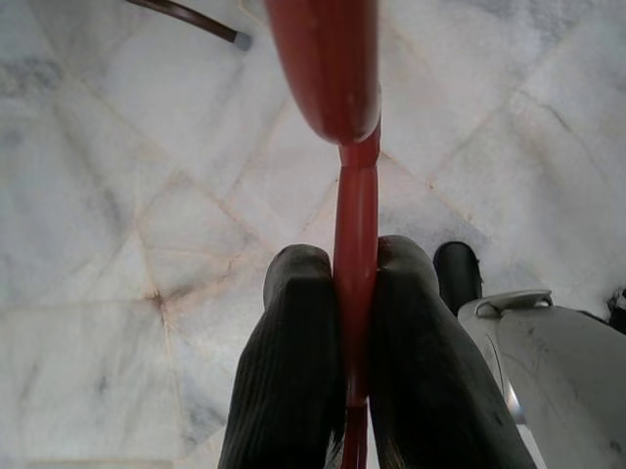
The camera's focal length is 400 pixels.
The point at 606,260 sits 59.0 centimeters from the camera.
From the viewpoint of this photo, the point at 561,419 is 19.9 centimeters away.
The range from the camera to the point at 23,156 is 80.0 centimeters.
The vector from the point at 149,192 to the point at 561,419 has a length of 70.5 centimeters.
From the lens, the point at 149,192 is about 72.9 centimeters away.
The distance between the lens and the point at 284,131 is 66.9 centimeters.
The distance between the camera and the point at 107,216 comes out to 75.3 centimeters.
